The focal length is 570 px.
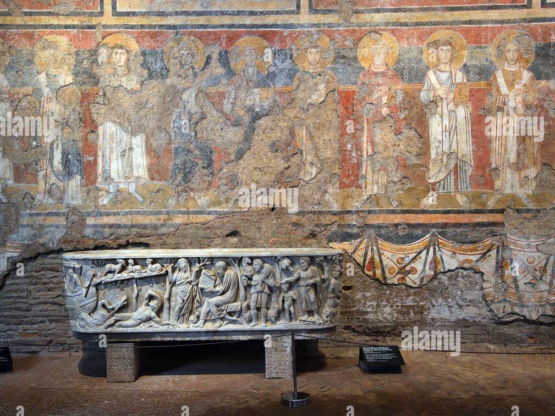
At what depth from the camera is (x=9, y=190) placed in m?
7.15

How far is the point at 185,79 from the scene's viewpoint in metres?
7.30

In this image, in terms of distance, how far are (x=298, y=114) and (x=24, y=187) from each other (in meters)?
3.57

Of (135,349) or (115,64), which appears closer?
(135,349)

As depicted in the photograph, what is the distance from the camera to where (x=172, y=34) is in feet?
24.0

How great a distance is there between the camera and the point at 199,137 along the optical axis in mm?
7287

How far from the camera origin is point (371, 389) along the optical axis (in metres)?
5.51

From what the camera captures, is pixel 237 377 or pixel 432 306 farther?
pixel 432 306

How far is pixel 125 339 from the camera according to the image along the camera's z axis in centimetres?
584

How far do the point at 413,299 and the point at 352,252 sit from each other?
3.11ft

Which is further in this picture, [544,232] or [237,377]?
[544,232]

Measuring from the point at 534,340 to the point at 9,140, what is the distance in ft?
22.9

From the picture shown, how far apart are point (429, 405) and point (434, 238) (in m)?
2.64

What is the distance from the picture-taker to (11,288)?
7.06 m

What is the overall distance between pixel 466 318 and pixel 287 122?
331cm

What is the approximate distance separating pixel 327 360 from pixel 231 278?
5.93ft

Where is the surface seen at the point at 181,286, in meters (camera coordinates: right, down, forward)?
(-0.97, 0.79, 5.80)

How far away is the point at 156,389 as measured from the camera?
555 cm

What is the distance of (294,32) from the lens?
7364 millimetres

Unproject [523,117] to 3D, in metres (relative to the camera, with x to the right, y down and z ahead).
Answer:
(3.08, -1.12, 7.26)

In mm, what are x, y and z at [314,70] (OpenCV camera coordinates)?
(472, -1746, 7331)
